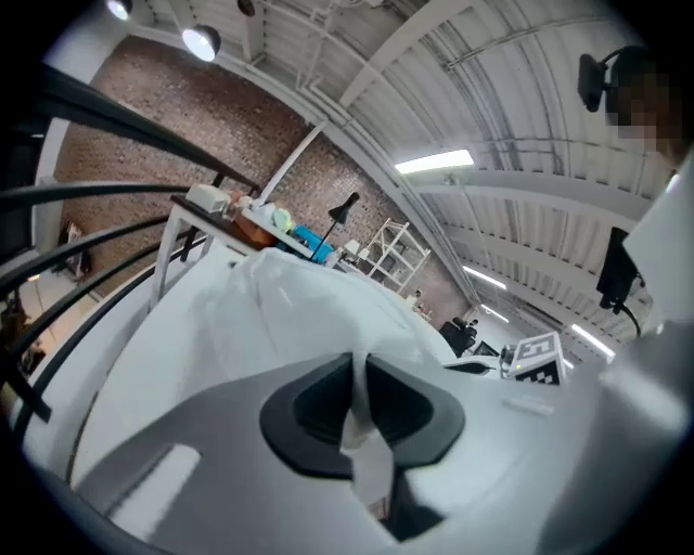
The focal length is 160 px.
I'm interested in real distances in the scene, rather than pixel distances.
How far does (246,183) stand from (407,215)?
3.131 metres

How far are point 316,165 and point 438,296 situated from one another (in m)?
5.213

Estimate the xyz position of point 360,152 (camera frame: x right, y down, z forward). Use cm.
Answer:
(15.9, -227.7, 261.5)

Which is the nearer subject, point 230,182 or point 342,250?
point 342,250

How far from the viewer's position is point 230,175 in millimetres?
1040

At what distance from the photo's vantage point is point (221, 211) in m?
0.681

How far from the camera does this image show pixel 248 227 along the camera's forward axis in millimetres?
686

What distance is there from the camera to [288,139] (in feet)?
7.055

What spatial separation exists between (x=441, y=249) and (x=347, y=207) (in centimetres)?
431.7

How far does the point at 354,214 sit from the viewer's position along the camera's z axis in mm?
3078

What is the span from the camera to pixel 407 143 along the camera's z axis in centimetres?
220.1

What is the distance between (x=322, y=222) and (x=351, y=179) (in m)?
0.982

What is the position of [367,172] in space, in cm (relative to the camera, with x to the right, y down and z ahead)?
(28.9, -196.6, 283.8)

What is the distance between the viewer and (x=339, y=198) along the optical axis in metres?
2.859

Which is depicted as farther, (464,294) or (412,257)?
(464,294)

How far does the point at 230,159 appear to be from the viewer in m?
1.931

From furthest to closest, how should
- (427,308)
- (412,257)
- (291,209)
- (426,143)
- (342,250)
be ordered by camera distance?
(427,308)
(412,257)
(291,209)
(426,143)
(342,250)

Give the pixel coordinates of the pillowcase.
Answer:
(352, 428)
